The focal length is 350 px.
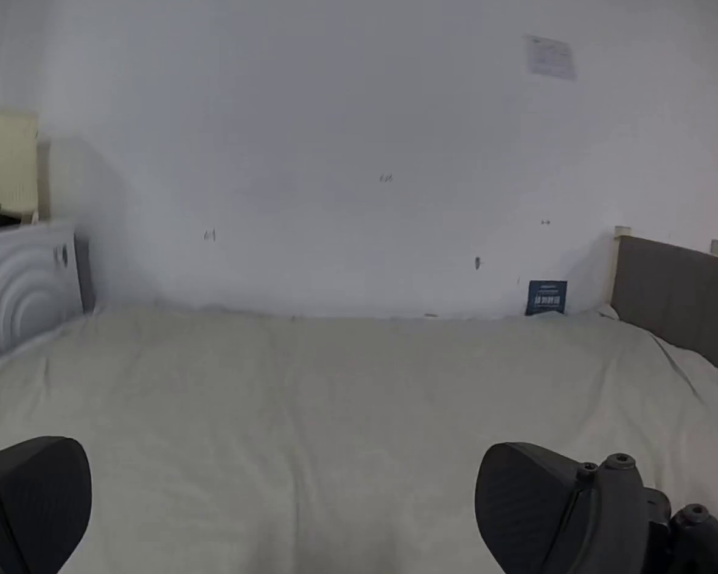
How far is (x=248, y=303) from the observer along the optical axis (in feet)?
4.11

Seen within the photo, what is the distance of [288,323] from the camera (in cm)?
104.8

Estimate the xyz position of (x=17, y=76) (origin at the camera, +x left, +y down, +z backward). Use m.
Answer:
(1.750, -1.144, -0.964)

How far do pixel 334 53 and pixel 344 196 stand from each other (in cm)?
52.2

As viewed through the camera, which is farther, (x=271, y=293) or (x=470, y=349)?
(x=271, y=293)

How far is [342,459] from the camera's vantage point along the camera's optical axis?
1.596ft

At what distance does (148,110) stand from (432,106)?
1.08 m

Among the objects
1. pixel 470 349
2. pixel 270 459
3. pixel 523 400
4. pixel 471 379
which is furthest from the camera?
pixel 470 349

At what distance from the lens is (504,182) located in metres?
1.15

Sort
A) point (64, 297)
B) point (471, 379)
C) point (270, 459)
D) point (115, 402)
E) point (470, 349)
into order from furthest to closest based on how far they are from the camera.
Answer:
point (64, 297)
point (470, 349)
point (471, 379)
point (115, 402)
point (270, 459)

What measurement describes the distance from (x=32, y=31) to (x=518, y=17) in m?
2.36

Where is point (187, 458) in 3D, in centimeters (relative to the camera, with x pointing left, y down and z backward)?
(24.7, 26.8, -44.1)

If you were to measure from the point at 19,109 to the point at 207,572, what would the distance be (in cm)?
214.0

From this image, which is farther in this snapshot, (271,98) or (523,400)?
(271,98)

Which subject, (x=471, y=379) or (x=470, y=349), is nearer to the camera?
(x=471, y=379)

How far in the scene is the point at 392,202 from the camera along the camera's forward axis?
46.09 inches

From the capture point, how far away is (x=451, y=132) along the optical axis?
1.11 m

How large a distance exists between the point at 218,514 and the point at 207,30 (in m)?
1.48

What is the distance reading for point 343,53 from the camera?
1.04 metres

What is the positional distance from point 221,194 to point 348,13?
83.0cm

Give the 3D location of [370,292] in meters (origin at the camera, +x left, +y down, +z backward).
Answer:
(-0.043, 0.021, -1.241)

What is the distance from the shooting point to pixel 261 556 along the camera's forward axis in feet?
1.01

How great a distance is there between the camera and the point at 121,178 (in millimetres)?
1135
